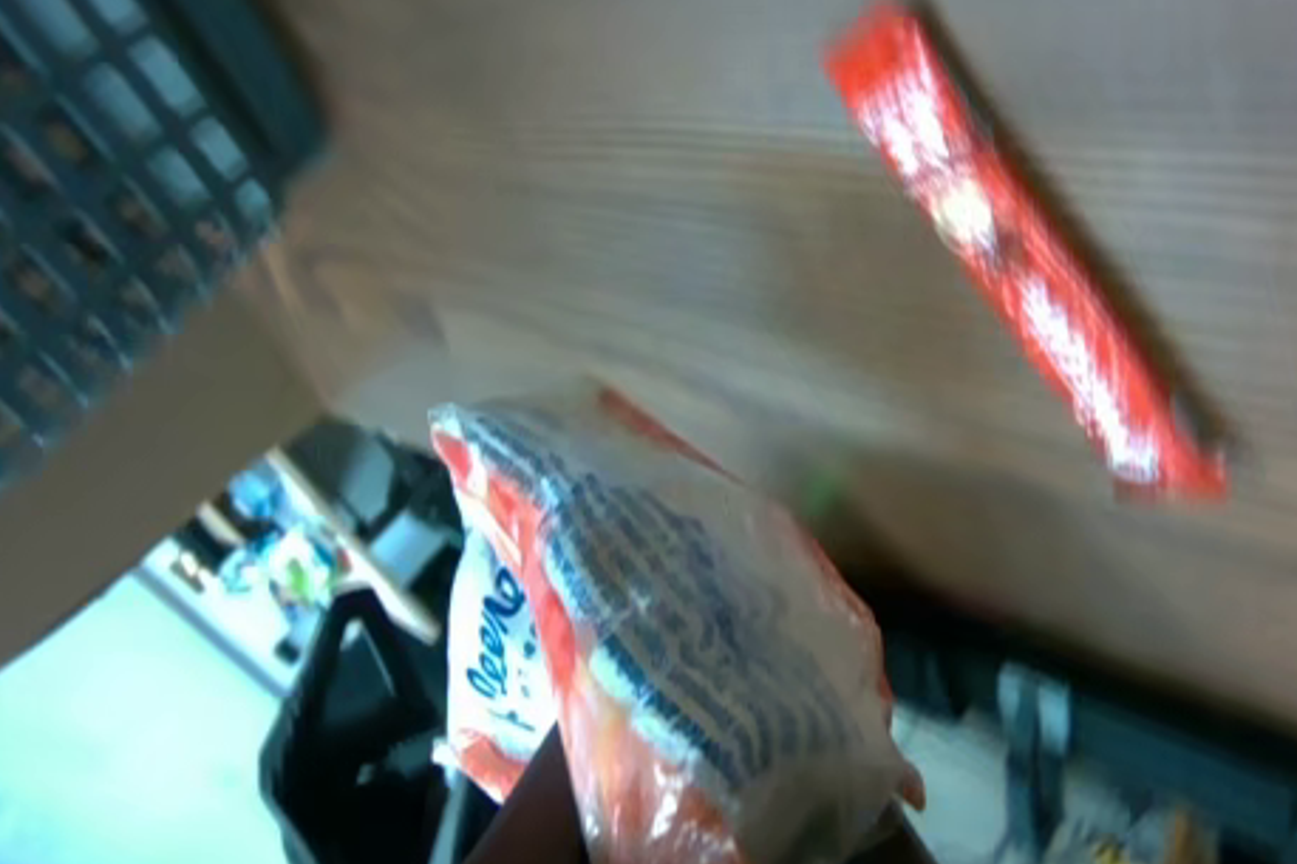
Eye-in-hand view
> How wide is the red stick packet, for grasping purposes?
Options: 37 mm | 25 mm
25 mm
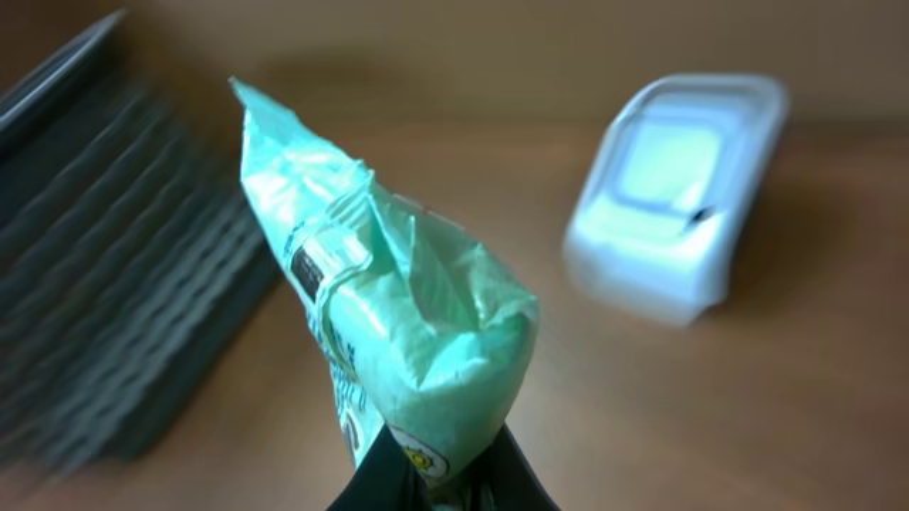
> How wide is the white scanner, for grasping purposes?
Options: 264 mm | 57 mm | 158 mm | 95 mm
95 mm
